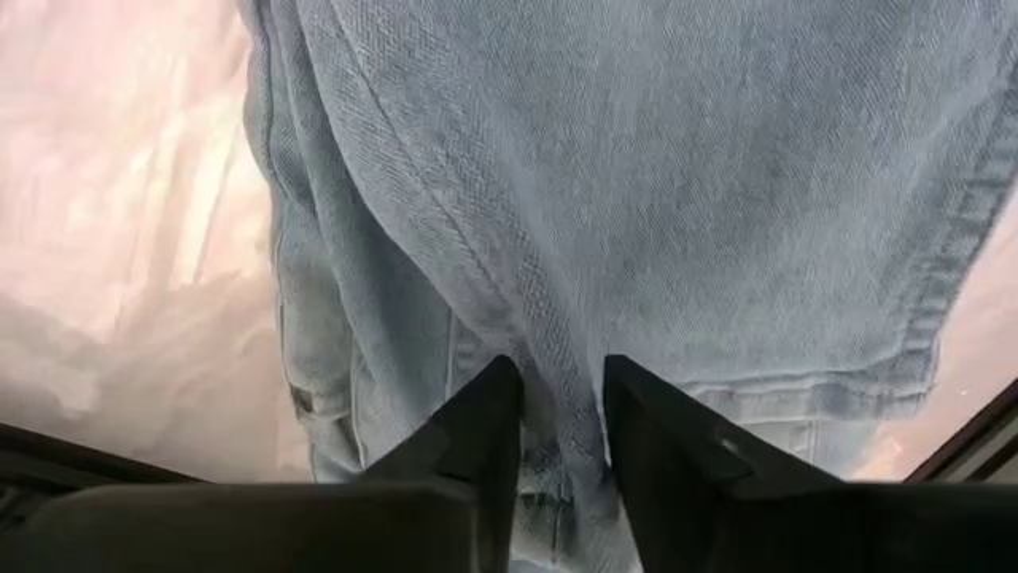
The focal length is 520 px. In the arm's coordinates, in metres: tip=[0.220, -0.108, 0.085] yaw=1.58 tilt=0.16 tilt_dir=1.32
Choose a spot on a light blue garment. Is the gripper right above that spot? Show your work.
Light blue garment: at (684, 183)
Spot straight below the gripper: (561, 380)
Offset right in the image ≈ 0.054 m
Offset up in the image ≈ 0.029 m
Image right, in the arm's axes = (cos(yaw), sin(yaw)) = (cos(1.58), sin(1.58)) = (-0.009, 1.000)
Image up, in the arm's axes = (-sin(yaw), cos(yaw)) = (-1.000, -0.009)
Move = offset right · image right + offset up · image up = 0.054 · (-0.009, 1.000) + 0.029 · (-1.000, -0.009) = (-0.029, 0.054) m
New position = tip + move = (0.220, -0.108) + (-0.029, 0.054) = (0.191, -0.054) m
Length of the move = √((-0.029)² + 0.054²) = 0.061 m
Lined up (within 0.02 m)? 0.061 ≥ 0.02, so no
